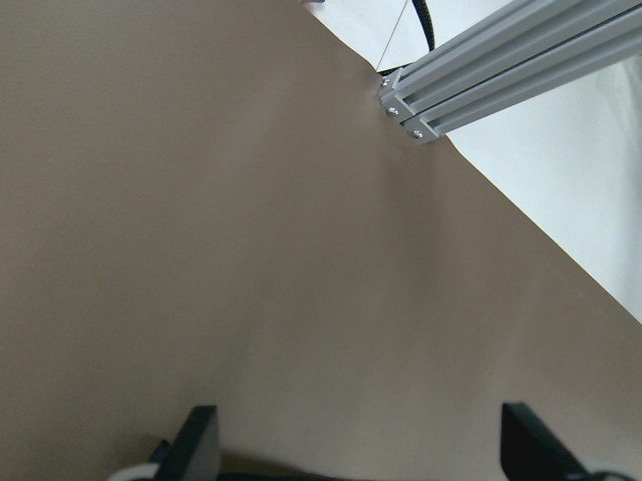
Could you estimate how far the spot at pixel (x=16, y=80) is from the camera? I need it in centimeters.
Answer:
approximately 26.0 centimeters
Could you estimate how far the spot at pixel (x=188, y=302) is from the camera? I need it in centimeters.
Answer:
approximately 28.8 centimeters
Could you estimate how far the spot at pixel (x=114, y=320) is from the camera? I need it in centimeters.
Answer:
approximately 26.3 centimeters
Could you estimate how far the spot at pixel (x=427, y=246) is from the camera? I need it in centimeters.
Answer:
approximately 41.9 centimeters
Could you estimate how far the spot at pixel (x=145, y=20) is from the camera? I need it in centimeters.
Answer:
approximately 30.7 centimeters
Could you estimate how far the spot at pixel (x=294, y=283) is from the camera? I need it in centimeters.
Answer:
approximately 33.4 centimeters
